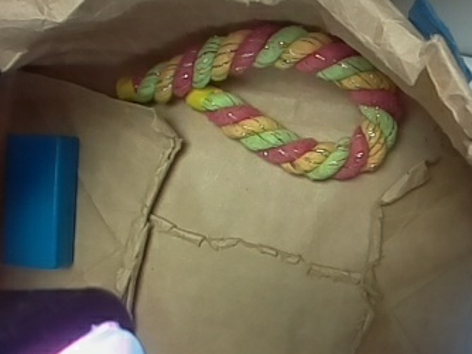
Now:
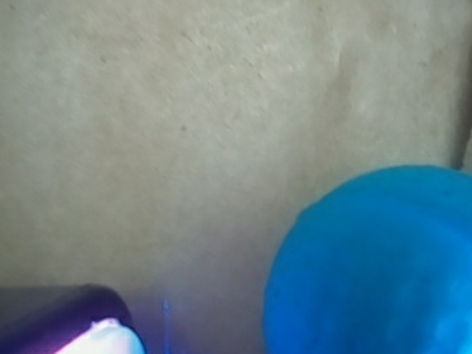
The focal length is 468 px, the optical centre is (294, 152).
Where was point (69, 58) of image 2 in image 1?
[204, 328]
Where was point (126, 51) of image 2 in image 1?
[223, 328]
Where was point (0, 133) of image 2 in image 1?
[178, 350]
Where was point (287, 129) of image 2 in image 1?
out of view
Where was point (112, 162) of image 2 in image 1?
out of view
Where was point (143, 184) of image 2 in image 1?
out of view
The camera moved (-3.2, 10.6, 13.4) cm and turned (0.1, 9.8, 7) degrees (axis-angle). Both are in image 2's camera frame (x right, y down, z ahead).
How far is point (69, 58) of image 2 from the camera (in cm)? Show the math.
Same point in image 1: (204, 328)
Lens distortion: small
Corrected for the turn = (204, 328) rotated by (-0.1, -9.8, -7) degrees = (141, 352)
Disparity in y = 352 - 58 = 294 px
Pixels from centre = 352 - 152 = 200 px
Depth = (focal length * move down - pixels from centre * move ahead) / disparity = (468 * 10.6 - 200 * 13.4) / 294 = (4960.8 - 2680) / 294 = 2280.8 / 294 = 7.8 cm
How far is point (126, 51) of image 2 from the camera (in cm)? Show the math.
Same point in image 1: (223, 328)
Lens distortion: small
Corrected for the turn = (223, 328) rotated by (-0.1, -9.8, -7) degrees = (162, 348)
Disparity in y = 348 - 51 = 297 px
Pixels from centre = 348 - 152 = 196 px
Depth = (focal length * move down - pixels from centre * move ahead) / disparity = (468 * 10.6 - 196 * 13.4) / 297 = (4960.8 - 2626.4) / 297 = 2334.4 / 297 = 7.9 cm
